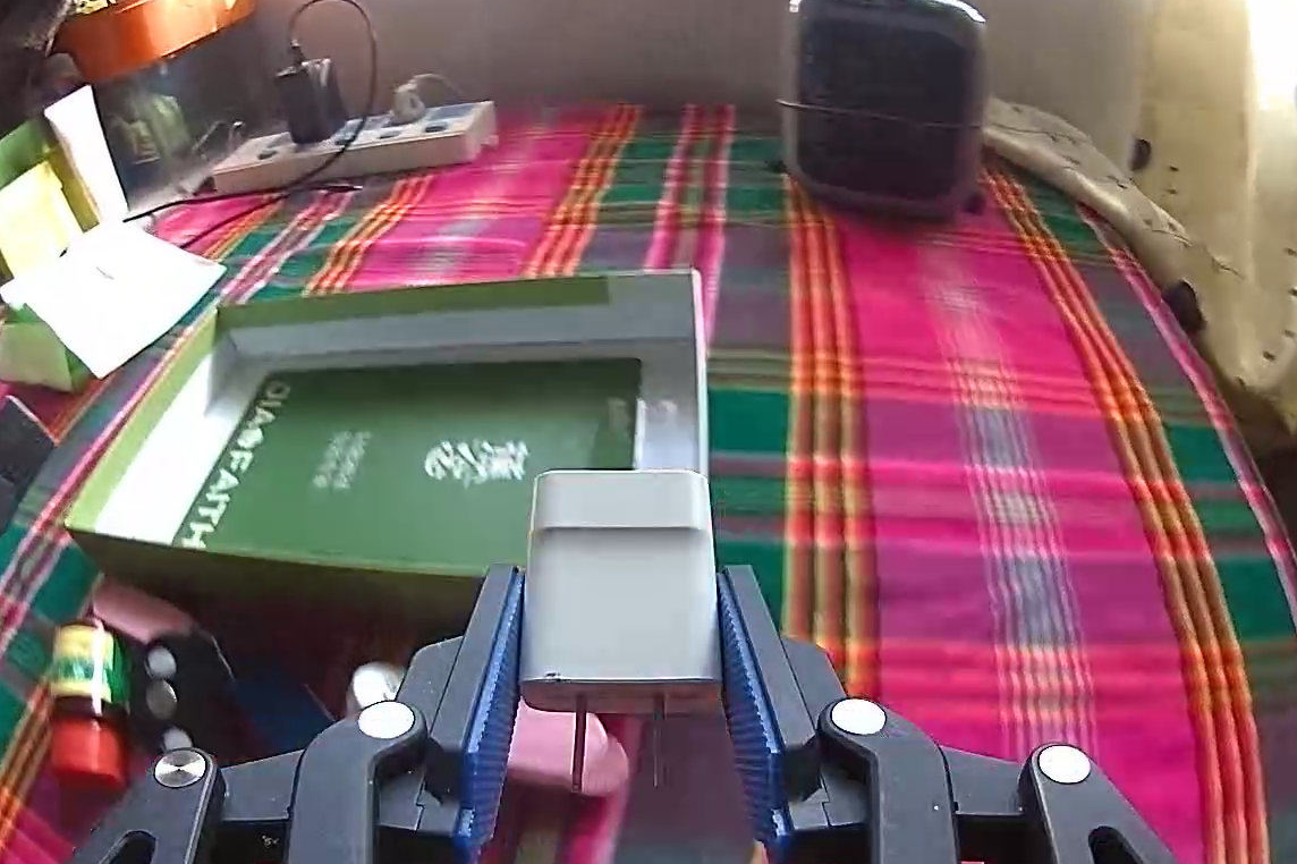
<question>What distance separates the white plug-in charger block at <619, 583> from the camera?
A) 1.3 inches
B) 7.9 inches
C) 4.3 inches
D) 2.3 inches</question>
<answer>C)</answer>
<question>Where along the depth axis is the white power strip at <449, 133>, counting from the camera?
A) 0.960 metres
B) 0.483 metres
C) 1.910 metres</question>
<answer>B)</answer>
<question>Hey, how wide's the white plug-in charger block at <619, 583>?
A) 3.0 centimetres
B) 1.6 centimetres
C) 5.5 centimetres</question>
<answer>A)</answer>
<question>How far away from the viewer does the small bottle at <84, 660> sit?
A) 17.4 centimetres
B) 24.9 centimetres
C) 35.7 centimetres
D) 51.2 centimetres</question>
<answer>A)</answer>
